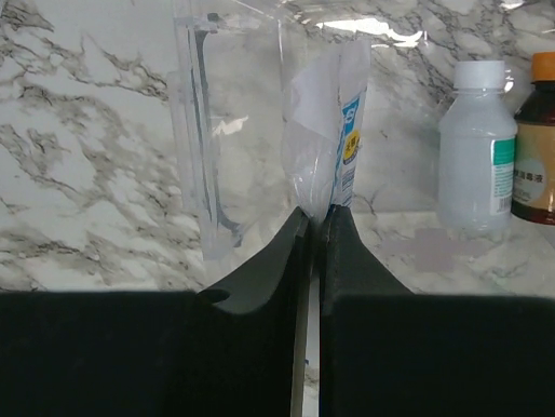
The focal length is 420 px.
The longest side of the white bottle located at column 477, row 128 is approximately 9.6 centimeters.
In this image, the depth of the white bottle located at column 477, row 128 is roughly 23.8 centimeters.
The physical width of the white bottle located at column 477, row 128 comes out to 4.2 centimeters.
